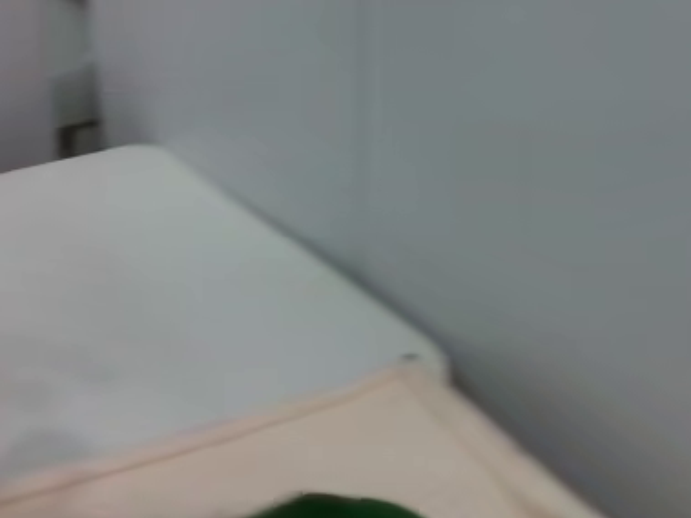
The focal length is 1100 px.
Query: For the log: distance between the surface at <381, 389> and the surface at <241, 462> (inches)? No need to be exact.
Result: 3 inches.
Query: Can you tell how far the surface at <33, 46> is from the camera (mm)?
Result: 994 millimeters.
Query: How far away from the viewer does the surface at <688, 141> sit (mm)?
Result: 431 millimeters.
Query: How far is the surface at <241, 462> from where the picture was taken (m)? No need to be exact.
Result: 0.55 meters.
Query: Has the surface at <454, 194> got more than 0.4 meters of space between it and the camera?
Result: Yes.
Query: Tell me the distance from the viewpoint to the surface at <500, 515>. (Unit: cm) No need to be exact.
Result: 50 centimeters.
